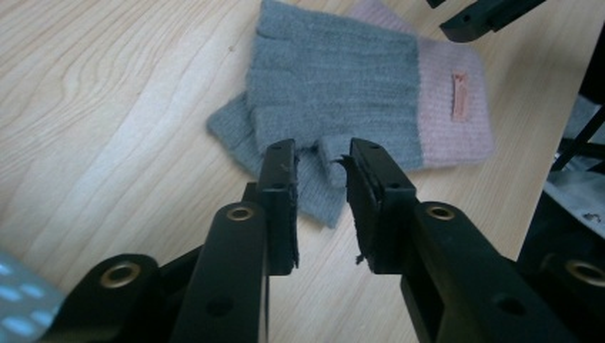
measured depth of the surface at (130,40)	180 mm.
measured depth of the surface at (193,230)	160 mm.
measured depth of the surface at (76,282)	141 mm.
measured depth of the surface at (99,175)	156 mm.
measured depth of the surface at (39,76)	162 mm.
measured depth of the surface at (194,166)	169 mm.
